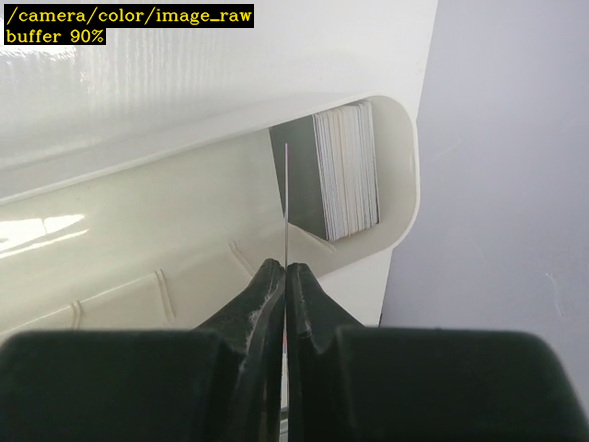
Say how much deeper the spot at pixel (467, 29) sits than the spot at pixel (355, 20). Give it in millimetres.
62

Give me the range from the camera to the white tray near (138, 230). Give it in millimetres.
254

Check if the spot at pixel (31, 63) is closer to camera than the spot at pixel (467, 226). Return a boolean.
true

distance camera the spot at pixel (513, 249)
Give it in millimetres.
319

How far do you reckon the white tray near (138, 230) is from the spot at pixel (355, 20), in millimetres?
232

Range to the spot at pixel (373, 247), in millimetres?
236

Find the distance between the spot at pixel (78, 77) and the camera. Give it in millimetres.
208

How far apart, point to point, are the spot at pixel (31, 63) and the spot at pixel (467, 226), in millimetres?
371

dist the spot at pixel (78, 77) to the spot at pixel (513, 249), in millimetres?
360

